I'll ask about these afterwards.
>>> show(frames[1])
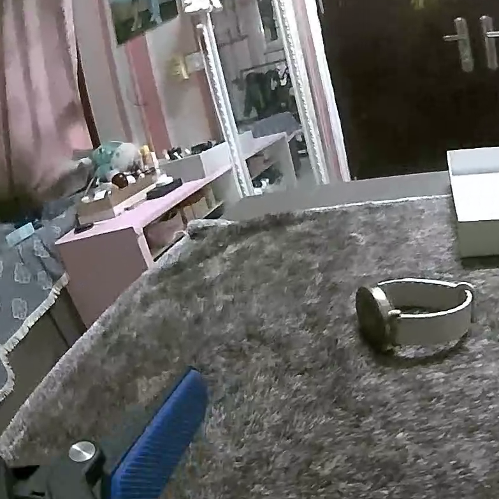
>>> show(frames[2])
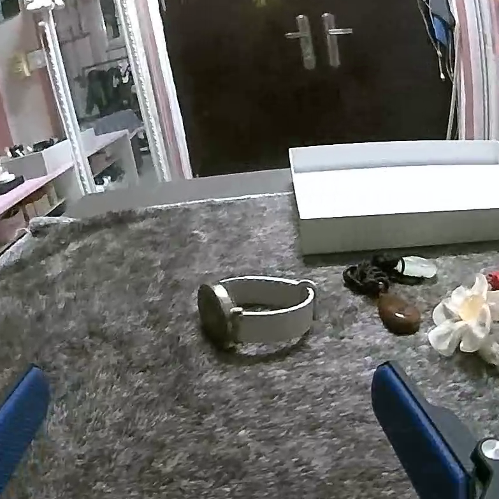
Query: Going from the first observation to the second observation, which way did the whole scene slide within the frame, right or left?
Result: left
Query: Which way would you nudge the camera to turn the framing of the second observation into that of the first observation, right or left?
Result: left
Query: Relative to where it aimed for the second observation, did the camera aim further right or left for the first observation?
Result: left
